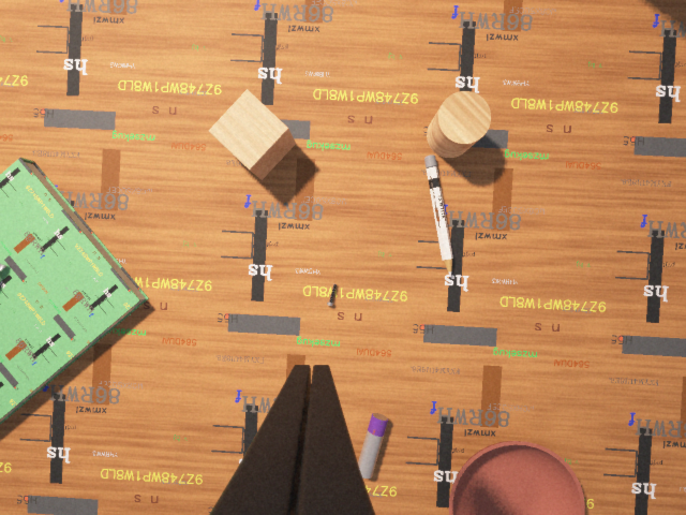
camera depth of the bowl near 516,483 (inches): 13.4
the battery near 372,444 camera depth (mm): 331
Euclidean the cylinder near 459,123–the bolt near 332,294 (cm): 16.6
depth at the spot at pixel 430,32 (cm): 34.0
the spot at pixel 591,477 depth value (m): 0.342
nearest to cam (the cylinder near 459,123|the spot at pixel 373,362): cylinder near 459,123
